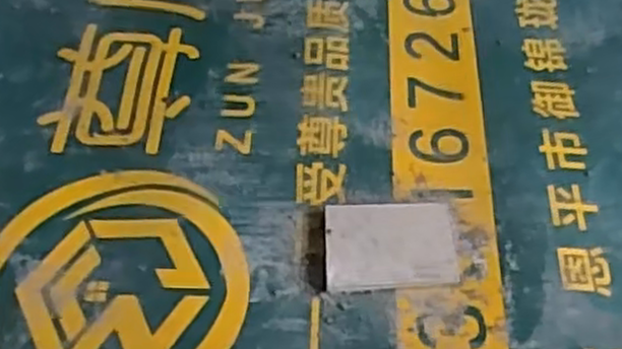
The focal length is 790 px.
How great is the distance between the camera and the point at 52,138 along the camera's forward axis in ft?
1.793

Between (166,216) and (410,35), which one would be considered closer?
(166,216)

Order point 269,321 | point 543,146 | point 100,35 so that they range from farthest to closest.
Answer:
point 100,35, point 543,146, point 269,321

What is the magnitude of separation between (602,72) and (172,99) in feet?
1.048

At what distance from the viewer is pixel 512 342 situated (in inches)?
18.11

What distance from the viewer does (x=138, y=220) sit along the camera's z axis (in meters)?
0.508

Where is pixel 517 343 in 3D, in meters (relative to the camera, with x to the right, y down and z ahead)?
(0.123, 0.101, 0.459)

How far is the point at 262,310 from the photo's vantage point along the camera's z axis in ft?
1.553

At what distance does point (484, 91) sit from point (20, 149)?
1.060 ft

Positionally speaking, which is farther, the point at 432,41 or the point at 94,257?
the point at 432,41

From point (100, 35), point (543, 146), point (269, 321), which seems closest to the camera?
point (269, 321)

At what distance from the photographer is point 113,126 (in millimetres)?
552

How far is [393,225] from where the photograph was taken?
0.499 m

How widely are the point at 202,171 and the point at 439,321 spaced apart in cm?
18.3

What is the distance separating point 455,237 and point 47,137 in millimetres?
282

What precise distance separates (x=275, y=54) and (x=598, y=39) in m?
0.254

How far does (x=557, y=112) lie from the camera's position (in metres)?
0.560

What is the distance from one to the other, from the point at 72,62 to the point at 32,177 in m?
0.098

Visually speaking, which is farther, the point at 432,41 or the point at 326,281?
the point at 432,41

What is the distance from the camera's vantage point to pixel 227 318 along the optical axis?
1.543 feet

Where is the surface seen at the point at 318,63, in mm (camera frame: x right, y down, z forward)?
(6, -82, 578)

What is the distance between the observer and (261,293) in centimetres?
47.9

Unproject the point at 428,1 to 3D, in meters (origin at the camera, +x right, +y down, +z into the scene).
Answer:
(0.094, -0.139, 0.623)
